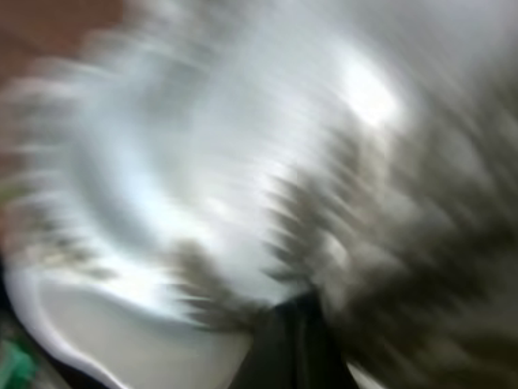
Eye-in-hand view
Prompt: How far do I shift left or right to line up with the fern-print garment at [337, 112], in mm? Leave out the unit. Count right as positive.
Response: 14

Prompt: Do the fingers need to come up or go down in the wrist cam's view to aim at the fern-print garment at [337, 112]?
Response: up

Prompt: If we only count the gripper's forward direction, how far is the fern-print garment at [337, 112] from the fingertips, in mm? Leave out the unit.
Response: 70

